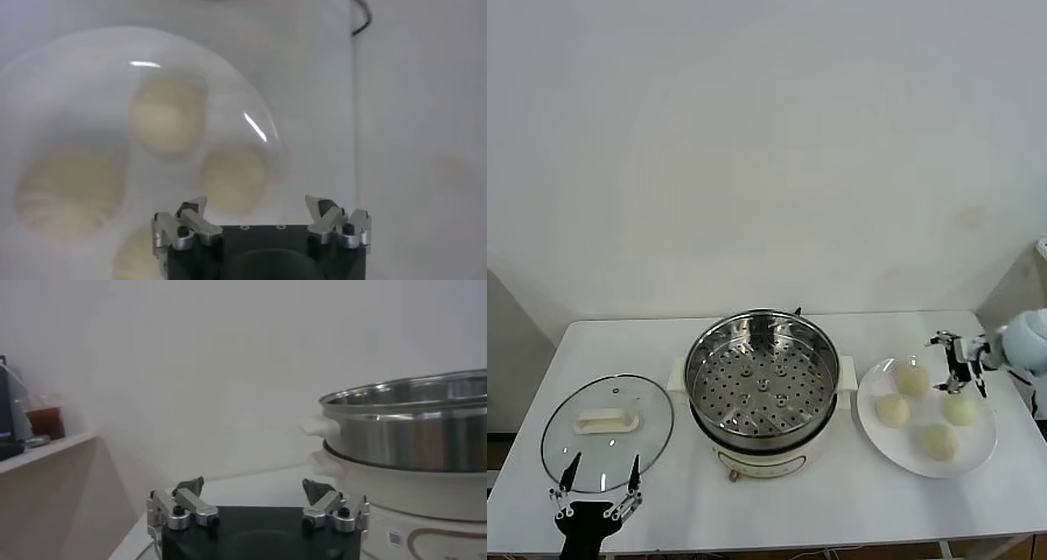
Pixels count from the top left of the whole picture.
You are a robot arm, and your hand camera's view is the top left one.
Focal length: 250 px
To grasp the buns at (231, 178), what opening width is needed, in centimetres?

8.4 centimetres.

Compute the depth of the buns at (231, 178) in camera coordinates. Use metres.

0.309 metres.

